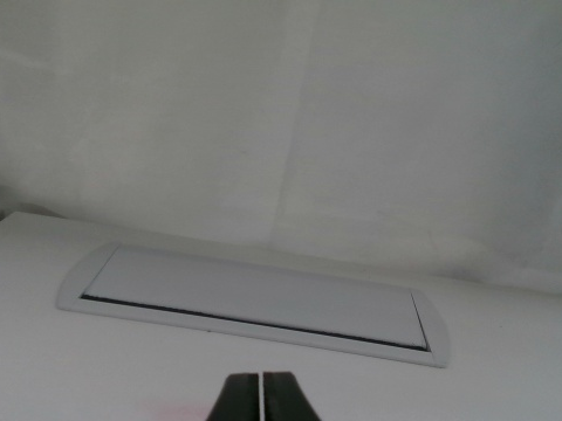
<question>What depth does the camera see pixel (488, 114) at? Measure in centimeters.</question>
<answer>48.9 centimeters</answer>
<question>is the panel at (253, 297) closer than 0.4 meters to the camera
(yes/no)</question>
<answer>no</answer>
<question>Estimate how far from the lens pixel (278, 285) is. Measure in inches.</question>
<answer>19.7 inches</answer>
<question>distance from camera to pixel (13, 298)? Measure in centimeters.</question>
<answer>42.4 centimeters</answer>
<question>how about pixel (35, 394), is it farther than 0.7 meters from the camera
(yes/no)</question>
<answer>no</answer>
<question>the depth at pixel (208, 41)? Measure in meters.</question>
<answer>0.479 meters</answer>
